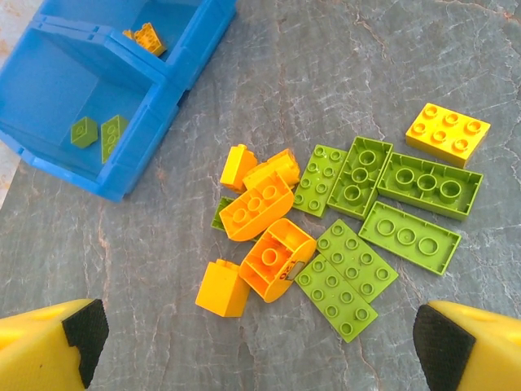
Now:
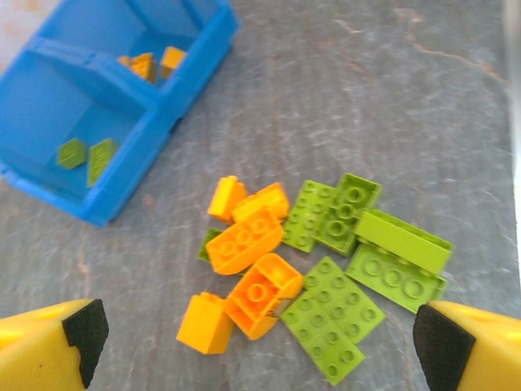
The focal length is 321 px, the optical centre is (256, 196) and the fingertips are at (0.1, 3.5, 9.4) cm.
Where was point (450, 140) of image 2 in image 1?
[466, 95]
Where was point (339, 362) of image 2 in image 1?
[352, 321]
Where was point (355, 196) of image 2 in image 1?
[368, 159]
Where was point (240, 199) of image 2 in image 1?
[250, 167]
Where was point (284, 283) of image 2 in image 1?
[297, 246]
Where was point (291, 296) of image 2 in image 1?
[304, 259]
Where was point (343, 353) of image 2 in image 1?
[356, 312]
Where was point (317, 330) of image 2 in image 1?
[331, 291]
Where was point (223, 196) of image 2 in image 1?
[233, 166]
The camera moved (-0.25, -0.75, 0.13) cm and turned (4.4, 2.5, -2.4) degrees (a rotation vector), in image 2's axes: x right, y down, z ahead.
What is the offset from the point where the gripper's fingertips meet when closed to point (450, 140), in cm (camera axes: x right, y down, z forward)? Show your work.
In image 1: (466, 95)
Lens distortion: small
Without the rotation = (466, 95) rotated by (-4.4, -2.5, 2.4) degrees = (446, 132)
Parallax in y = 132 - 140 = -8 px, too small to triangulate
Depth by eye ≈ 27.4 cm
Right of the camera = (x - centre x) × depth / focal length = (450 - 256) × 27.4 / 321 = 16.6 cm
Down from the camera = (y - centre y) × depth / focal length = (140 - 196) × 27.4 / 321 = -4.8 cm
From the fingertips = (right, down, depth) - fingertips = (16.6, -4.8, 27.4) - (0.1, 3.5, 9.4) = (16.5, -8.3, 18.0) cm
Between the fingers? no
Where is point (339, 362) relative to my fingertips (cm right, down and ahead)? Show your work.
In image 1: (352, 321)
Lens distortion: small, but the parallax is too slight for a reliable depth
Depth by eye ≈ 23.3 cm
Right of the camera ≈ 6.0 cm
Down from the camera ≈ 12.2 cm
From the fingertips = (right, down, depth) - fingertips = (6.0, 12.2, 23.3) - (0.1, 3.5, 9.4) = (5.9, 8.7, 13.9) cm
Between the fingers? no
